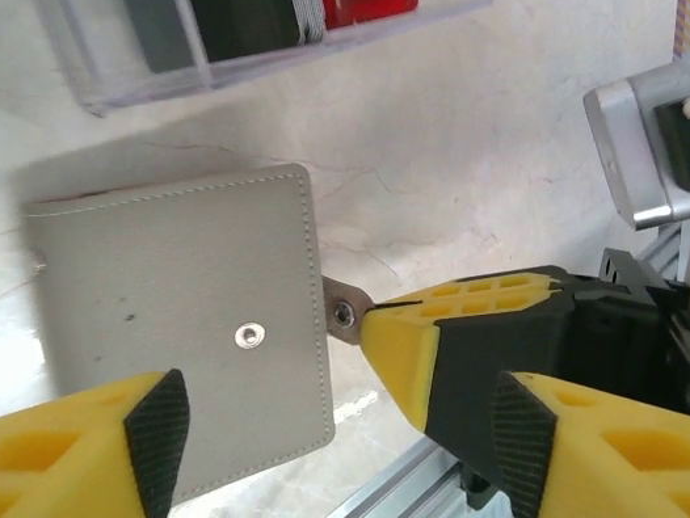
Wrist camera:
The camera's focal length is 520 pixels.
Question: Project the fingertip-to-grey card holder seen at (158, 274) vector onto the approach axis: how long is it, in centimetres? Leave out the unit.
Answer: 5.7

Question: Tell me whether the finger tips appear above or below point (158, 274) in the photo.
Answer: below

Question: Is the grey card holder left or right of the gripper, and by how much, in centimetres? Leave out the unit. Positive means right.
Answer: -5.2

